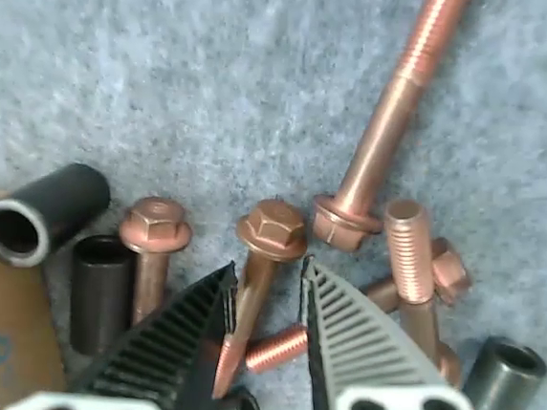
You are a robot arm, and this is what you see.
The depth of the point at [234, 104] is 117mm.
The real-world distance between the point at [169, 164] and the copper bolt at [271, 231] is approximately 37mm.
The copper bolt at [271, 231] appears at a camera distance of 113mm.
